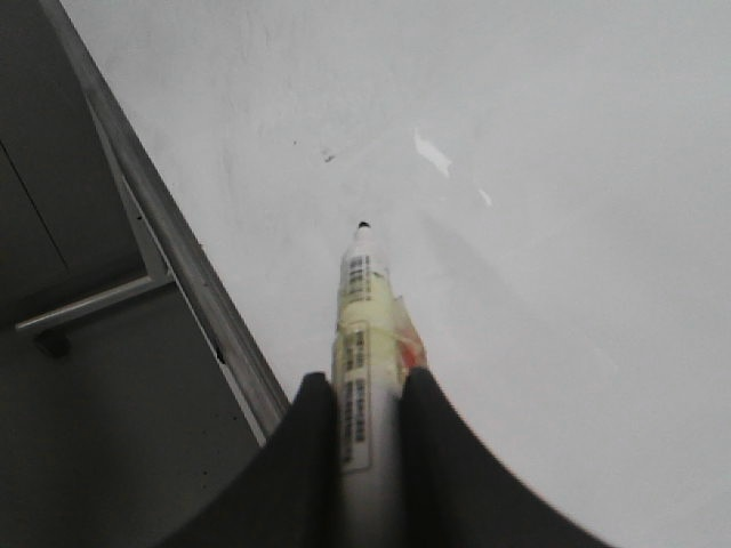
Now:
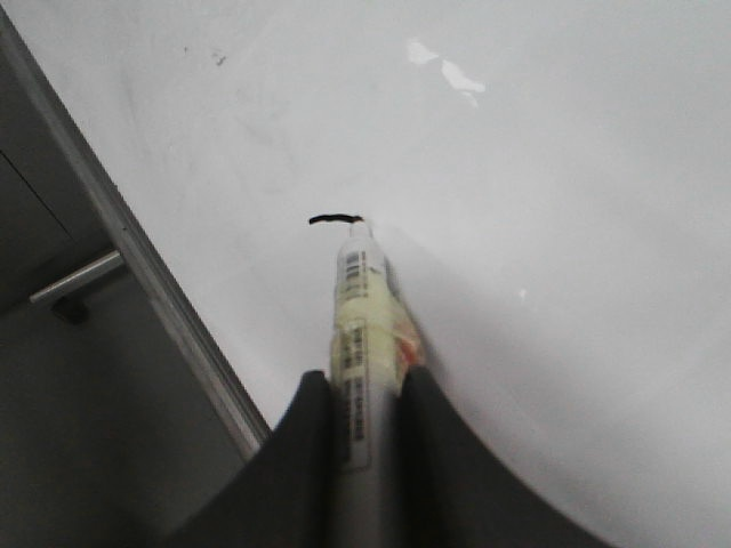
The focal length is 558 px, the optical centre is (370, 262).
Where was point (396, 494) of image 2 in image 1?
on the gripper
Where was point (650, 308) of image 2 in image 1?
out of view
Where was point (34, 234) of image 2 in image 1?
[35, 263]
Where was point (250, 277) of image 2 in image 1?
hidden
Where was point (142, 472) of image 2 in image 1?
[101, 522]
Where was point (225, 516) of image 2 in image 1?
on the gripper
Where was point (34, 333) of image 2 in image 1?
[13, 363]
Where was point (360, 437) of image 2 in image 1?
moved
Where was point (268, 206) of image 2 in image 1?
hidden
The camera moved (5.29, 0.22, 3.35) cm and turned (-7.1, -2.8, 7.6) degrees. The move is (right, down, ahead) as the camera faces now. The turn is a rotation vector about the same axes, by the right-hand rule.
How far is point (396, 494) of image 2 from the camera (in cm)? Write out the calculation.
In image 1: it moves with the camera, so can't triangulate
Depth ≈ 9.1 cm
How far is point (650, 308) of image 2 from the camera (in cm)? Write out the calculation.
In image 1: out of view, so can't triangulate
Depth ≈ 13.8 cm
